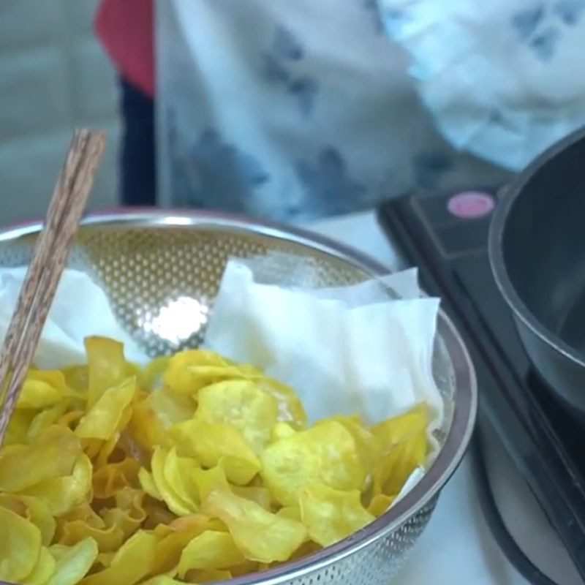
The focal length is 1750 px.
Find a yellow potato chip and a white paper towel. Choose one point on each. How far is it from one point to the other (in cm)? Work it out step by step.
Yellow potato chip: at (312, 462), depth: about 95.9 cm
White paper towel: at (332, 339), depth: about 104.1 cm
Offset in the image plane: about 6.6 cm
Depth offset = 104.1 - 95.9 = 8.2 cm
Total distance = sqrt(offset in the image plane^2 + depth offset^2) = sqrt(6.6^2 + 8.2^2) = 10.5 cm
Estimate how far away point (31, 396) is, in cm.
98.3
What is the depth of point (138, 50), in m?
1.379
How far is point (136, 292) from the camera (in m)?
1.092
